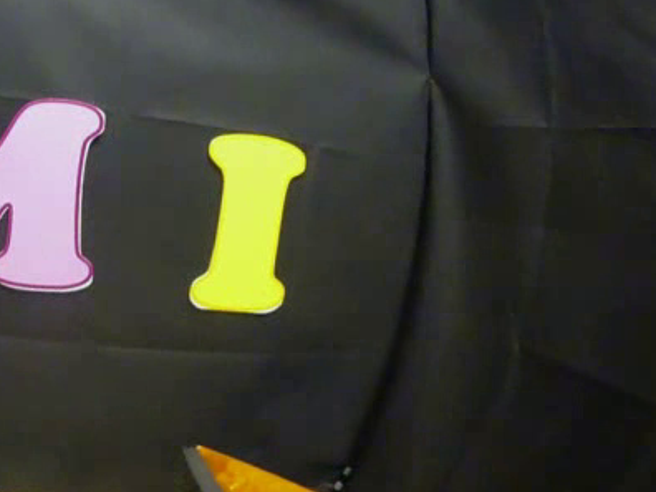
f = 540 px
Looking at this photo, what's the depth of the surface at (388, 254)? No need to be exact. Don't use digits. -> One hundred five centimetres
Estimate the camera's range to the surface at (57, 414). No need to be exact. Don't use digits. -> Seventy-three centimetres
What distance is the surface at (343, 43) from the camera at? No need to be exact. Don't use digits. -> Ninety-five centimetres
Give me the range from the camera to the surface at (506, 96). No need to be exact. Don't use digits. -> Ninety-five centimetres
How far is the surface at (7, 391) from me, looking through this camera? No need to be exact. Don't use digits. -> Sixty-nine centimetres
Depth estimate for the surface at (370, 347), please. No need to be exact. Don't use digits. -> One hundred five centimetres
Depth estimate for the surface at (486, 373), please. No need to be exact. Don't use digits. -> Ninety-four centimetres
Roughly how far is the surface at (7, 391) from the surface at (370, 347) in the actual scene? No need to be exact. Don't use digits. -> Sixty-six centimetres
